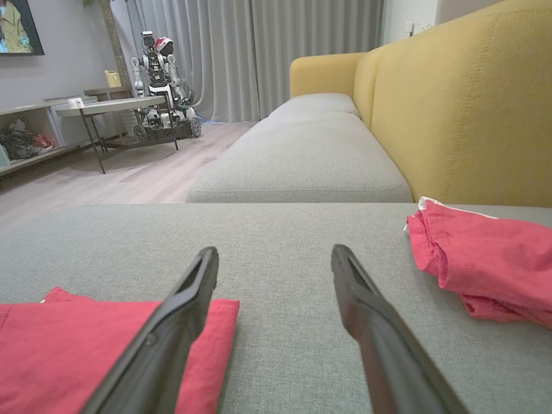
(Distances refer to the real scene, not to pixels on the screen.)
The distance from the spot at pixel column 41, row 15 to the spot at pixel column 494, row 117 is 3433 mm.
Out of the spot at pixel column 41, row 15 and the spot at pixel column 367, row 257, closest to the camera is the spot at pixel column 367, row 257.
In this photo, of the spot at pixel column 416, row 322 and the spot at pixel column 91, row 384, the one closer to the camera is the spot at pixel column 91, row 384.
